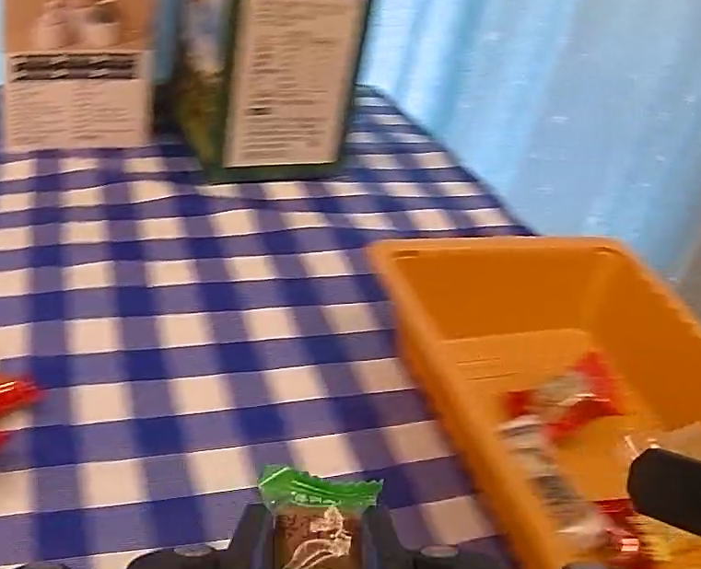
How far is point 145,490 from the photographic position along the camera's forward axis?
0.314 m

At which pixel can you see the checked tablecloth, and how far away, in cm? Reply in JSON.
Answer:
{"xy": [155, 324], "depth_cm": 41.0}

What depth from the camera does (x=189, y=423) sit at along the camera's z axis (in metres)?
0.355

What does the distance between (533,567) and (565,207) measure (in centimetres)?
79.4

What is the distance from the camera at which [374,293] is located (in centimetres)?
48.2

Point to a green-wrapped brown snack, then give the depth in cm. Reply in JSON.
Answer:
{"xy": [316, 550], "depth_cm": 13.2}

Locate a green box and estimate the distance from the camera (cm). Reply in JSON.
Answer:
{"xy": [284, 57], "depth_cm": 51.8}

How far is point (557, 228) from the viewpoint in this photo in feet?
3.372

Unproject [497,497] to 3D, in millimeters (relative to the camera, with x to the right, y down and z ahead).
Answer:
(74, 104, 324)

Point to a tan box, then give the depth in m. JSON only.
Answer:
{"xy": [81, 39], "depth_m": 0.522}

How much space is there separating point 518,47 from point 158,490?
2.537 ft

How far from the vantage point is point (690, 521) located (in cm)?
14.8

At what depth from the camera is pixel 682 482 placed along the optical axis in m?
0.155

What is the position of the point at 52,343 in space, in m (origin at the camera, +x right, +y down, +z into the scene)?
(-0.175, 0.033, 0.378)

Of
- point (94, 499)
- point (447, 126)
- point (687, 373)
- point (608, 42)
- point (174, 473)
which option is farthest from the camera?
point (447, 126)

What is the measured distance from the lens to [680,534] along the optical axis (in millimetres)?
339

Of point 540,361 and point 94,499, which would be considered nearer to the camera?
point 94,499

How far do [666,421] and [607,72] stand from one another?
621 mm

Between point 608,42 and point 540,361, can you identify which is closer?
point 540,361

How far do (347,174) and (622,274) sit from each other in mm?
264

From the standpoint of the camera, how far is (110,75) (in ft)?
1.804
